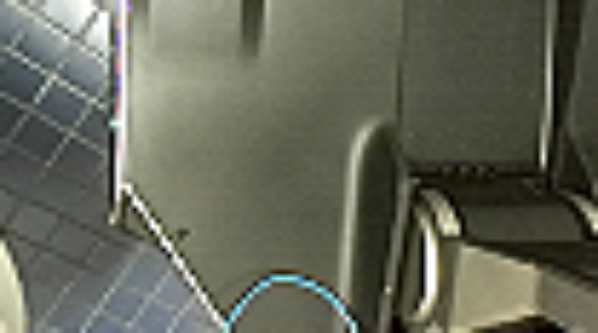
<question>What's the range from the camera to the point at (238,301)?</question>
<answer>About 455 mm.</answer>
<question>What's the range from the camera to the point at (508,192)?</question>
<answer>About 467 mm.</answer>
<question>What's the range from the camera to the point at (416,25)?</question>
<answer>About 495 mm.</answer>
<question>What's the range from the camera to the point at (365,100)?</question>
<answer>About 458 mm.</answer>
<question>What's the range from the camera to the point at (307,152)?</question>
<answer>About 453 mm.</answer>
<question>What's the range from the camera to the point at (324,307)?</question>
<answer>About 473 mm.</answer>
